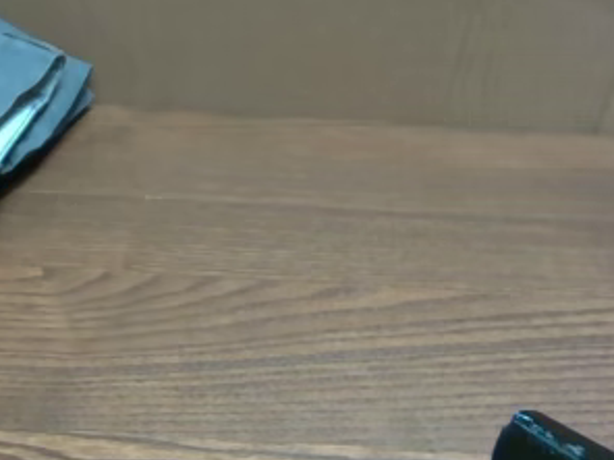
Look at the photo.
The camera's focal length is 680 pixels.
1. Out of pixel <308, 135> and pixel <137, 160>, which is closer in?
Pixel <137, 160>, by the look of it.
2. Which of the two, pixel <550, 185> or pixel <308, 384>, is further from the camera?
The more distant is pixel <550, 185>.
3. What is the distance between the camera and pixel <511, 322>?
Its depth is about 0.409 m.
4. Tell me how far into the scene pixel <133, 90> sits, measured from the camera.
0.584 m.
